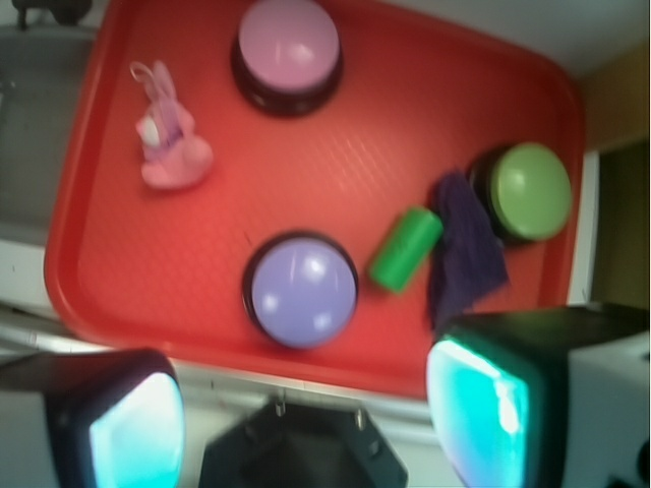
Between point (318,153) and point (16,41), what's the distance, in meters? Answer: Around 0.267 meters, point to point.
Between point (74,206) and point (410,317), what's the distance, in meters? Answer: Around 0.264 meters, point to point.
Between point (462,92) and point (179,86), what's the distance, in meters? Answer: Around 0.230 meters, point to point.
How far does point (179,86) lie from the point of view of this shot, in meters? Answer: 0.249 meters from the camera.
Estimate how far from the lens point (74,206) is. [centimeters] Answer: Estimated at 23.1 centimeters.
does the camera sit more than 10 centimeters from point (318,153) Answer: yes
